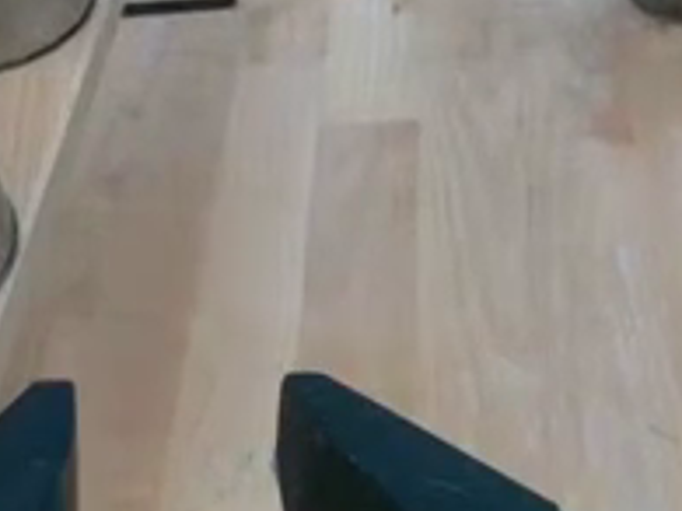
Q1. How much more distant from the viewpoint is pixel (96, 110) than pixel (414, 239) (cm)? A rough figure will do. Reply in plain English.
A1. Pixel (96, 110) is more remote from the camera than pixel (414, 239) by 8 cm.

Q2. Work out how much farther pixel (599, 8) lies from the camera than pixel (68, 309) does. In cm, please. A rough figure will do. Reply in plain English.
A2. Pixel (599, 8) is farther from the camera than pixel (68, 309) by 11 cm.

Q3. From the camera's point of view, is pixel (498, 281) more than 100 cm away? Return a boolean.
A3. false

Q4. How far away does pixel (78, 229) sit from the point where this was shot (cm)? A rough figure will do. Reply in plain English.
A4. Pixel (78, 229) appears at a camera distance of 54 cm.

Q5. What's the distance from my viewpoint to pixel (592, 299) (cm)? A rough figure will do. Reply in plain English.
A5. The camera is separated from pixel (592, 299) by 49 cm.

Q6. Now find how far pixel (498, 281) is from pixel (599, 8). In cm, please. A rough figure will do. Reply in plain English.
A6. Pixel (599, 8) and pixel (498, 281) are 19 cm apart.

